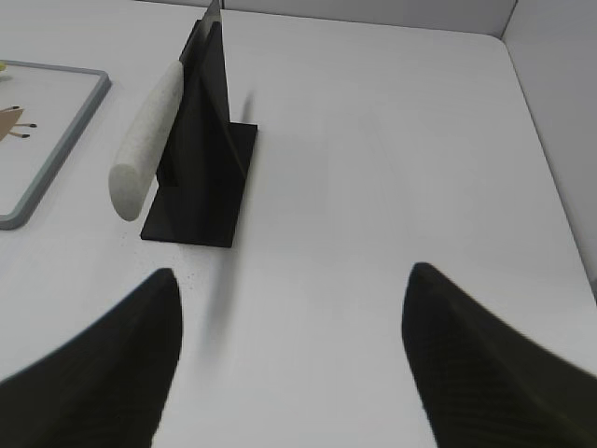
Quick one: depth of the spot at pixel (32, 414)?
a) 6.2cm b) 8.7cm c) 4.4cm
a
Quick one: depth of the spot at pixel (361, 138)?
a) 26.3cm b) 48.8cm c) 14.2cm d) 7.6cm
b
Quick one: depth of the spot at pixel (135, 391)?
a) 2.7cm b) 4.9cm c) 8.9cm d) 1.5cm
c
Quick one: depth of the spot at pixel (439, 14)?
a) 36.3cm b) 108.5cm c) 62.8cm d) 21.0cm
c
